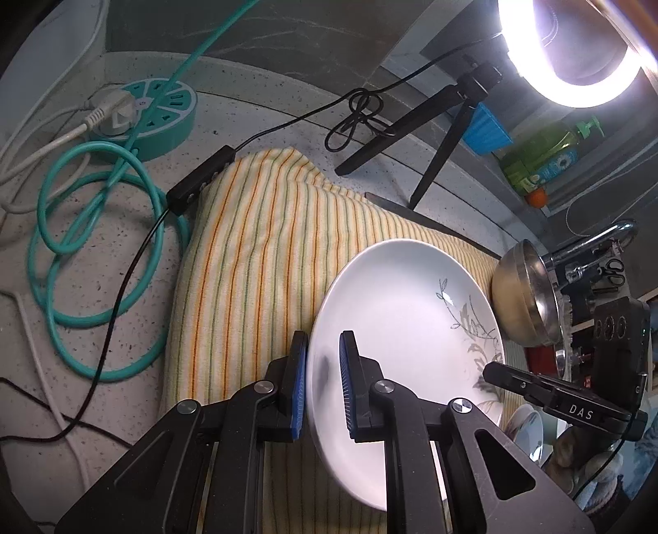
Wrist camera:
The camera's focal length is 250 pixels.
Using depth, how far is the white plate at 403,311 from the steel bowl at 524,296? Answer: roughly 16.1 cm
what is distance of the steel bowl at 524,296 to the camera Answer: roughly 20.5 cm
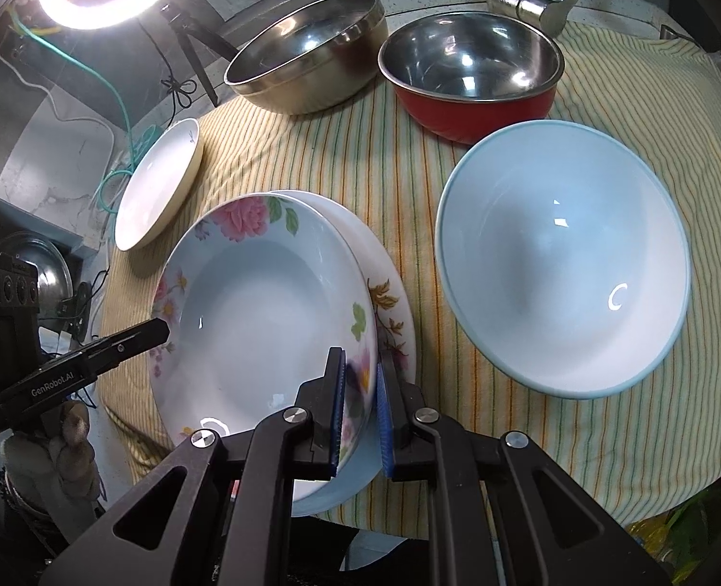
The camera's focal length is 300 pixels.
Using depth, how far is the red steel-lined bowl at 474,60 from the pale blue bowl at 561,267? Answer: roughly 15.0 cm
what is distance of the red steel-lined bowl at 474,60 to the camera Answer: roughly 14.7 cm
